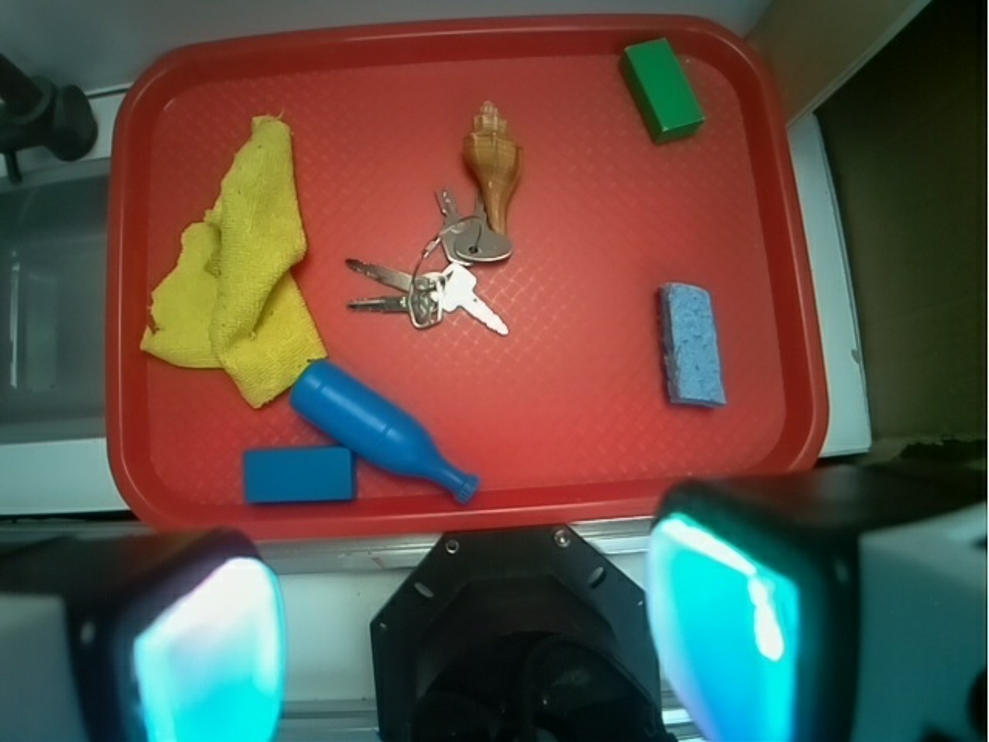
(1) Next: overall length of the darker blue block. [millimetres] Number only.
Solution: 65
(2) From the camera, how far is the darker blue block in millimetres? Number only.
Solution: 297
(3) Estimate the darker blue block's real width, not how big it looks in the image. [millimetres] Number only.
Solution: 32
